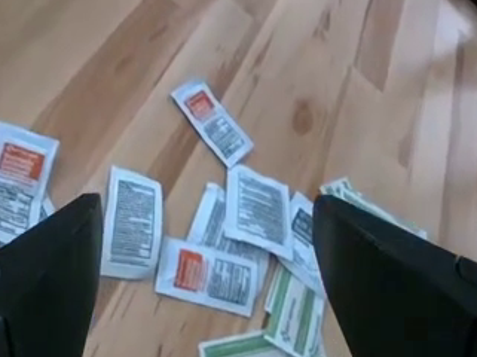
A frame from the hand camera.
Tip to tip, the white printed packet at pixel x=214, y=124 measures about 6.4 centimetres.
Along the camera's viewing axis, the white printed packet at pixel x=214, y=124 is 32.9 centimetres out.
